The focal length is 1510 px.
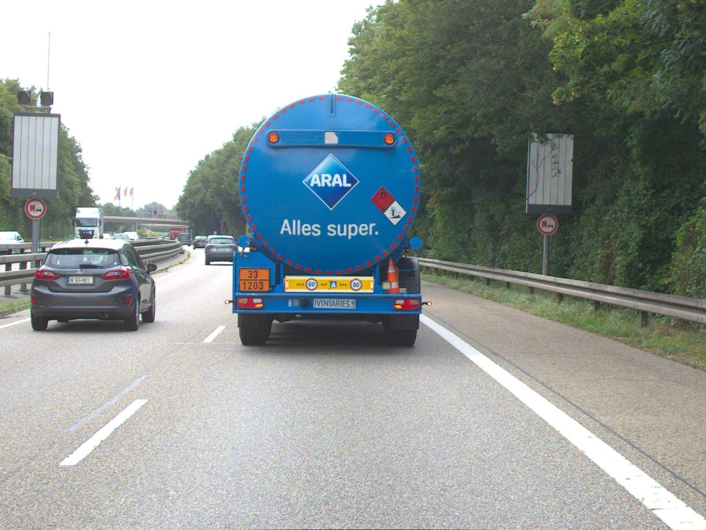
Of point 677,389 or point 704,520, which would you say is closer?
point 704,520

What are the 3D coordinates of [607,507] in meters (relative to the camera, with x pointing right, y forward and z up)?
(1.46, 8.68, -1.38)

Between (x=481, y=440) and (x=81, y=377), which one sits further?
(x=81, y=377)

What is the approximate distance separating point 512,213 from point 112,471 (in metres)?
47.1

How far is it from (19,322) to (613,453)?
57.0 ft

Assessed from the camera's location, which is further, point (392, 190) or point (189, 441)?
point (392, 190)

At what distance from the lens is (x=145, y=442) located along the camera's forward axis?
11166mm

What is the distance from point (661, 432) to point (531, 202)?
41.2m

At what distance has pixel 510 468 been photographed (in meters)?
10.1

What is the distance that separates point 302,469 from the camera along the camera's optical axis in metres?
9.99

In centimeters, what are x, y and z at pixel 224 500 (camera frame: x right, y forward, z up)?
(-76, 894, -138)

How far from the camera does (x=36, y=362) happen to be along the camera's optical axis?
18129 millimetres

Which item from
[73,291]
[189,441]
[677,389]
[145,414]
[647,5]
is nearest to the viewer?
[189,441]

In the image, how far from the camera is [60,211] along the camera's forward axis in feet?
140

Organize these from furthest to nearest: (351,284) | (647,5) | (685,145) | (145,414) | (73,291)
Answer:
(685,145) → (647,5) → (73,291) → (351,284) → (145,414)

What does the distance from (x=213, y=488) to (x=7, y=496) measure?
123 cm

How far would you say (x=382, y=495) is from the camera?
9.13m

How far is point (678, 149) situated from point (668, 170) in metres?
0.53

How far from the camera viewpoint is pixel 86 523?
809cm

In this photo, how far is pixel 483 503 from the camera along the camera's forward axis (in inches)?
344

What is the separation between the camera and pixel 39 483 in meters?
9.31

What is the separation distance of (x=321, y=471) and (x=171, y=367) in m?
8.03

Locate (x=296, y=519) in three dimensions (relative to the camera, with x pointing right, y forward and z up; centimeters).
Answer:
(-31, 842, -140)
